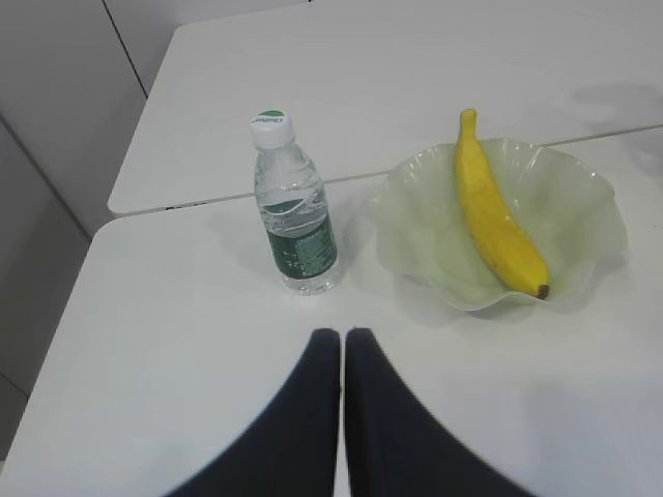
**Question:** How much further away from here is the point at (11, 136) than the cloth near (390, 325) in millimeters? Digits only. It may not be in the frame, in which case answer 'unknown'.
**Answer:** unknown

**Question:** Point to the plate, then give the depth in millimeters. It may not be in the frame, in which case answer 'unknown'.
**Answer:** (414, 238), 497 millimeters

